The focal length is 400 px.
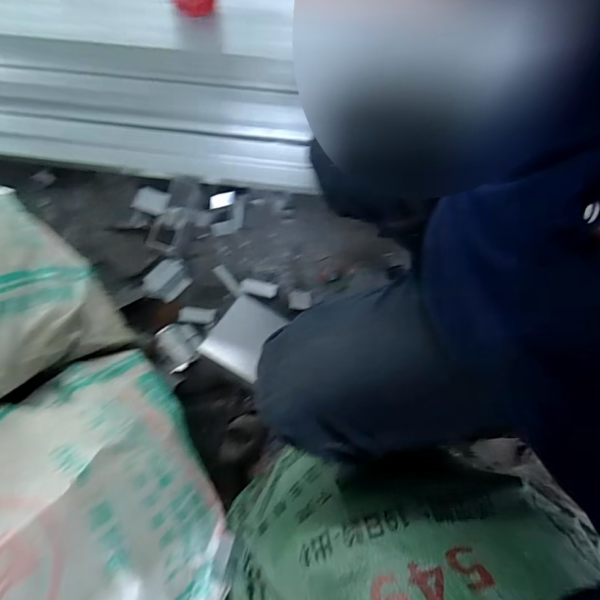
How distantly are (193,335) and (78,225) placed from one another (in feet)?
1.16

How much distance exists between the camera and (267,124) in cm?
83.7

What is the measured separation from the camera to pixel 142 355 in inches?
28.97

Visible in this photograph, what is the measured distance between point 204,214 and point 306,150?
26.2 cm

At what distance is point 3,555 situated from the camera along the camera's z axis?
1.256 ft

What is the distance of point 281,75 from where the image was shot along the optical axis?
2.385 ft

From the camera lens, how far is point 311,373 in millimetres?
419

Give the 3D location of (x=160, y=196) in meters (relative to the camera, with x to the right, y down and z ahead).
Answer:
(-0.301, -0.223, 0.874)

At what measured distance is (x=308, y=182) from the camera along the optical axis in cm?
82.7

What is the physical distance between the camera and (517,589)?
1.196ft

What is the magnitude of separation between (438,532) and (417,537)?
0.03 m

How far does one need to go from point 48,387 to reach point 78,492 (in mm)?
251

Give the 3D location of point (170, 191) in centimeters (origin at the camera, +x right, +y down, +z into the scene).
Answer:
(-27.9, -23.4, 87.1)

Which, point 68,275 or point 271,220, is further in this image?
point 271,220

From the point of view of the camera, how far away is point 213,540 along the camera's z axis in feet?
1.94

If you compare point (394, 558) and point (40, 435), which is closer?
point (394, 558)

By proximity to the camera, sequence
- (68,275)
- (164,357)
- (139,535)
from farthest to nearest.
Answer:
(164,357) → (68,275) → (139,535)

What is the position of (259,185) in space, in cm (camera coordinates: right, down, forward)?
(-8.3, -23.8, 83.7)

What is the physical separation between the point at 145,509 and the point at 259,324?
38.0 centimetres

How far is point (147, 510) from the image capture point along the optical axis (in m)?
0.52

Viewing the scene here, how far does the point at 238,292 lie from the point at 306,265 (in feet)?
0.54

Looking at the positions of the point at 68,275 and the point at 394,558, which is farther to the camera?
the point at 68,275

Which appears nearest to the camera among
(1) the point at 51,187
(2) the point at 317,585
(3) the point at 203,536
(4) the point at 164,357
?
(2) the point at 317,585
